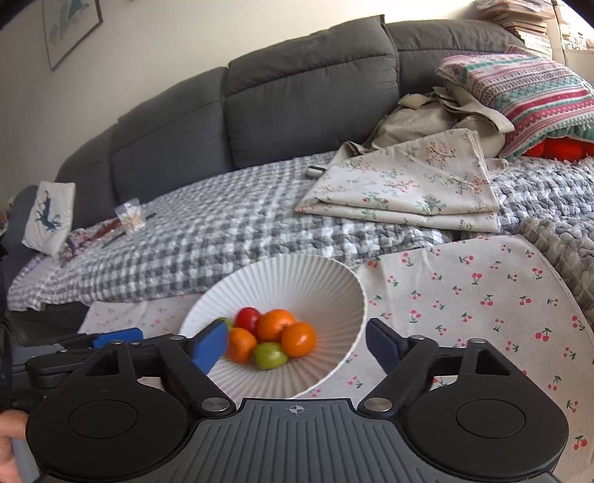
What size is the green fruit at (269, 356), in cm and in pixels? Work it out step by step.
Actual size ≈ 2.8 cm
Endpoints: (261, 343), (276, 368)
Apparent size = √((276 − 261)² + (368 − 343)²) = 29 px
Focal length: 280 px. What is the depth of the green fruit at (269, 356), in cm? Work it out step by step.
Distance = focal length × actual size ÷ apparent size = 280 × 2.8 ÷ 29 = 27.0 cm
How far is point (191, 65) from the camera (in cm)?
92.1
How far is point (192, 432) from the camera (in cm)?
4.8
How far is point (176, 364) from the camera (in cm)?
7.3
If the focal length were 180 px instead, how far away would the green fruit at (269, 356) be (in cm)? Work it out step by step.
Distance = focal length × actual size ÷ apparent size = 180 × 2.8 ÷ 29 = 17.4 cm
